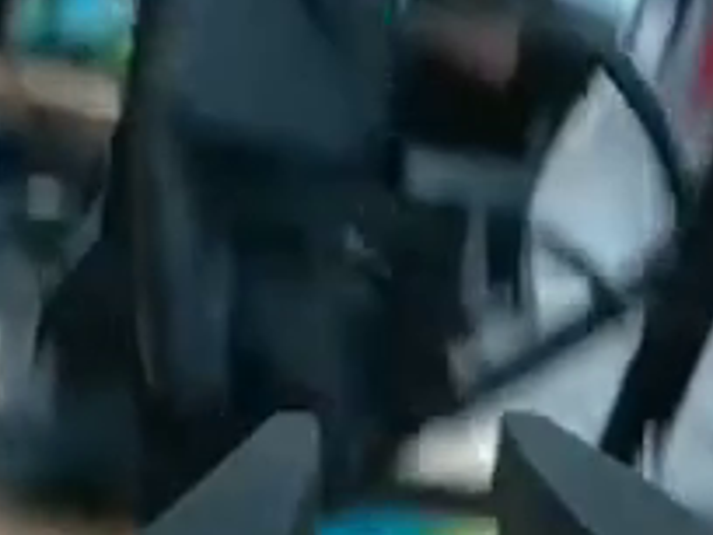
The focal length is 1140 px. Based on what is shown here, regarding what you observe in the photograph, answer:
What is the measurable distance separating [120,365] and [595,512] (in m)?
0.606

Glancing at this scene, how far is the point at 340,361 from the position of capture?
1.252ft

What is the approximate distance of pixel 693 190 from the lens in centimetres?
71.0

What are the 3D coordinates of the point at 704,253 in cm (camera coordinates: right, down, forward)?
(21.7, -0.9, 71.8)

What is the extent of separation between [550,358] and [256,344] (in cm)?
39.6

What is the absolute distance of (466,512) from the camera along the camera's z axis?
2.664 feet

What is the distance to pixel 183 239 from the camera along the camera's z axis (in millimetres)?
364

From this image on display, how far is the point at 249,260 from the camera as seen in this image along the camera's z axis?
37.2cm

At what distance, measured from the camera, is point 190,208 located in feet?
1.199

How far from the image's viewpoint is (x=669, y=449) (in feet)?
2.536

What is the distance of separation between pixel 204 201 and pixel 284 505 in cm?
28.9

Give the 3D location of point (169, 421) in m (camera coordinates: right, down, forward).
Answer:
(-0.061, 0.050, 0.367)

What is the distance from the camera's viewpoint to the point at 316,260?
378 millimetres

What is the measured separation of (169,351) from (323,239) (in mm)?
63

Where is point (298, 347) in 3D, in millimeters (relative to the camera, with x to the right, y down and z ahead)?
(-19, 27, 374)

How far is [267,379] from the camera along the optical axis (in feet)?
1.221
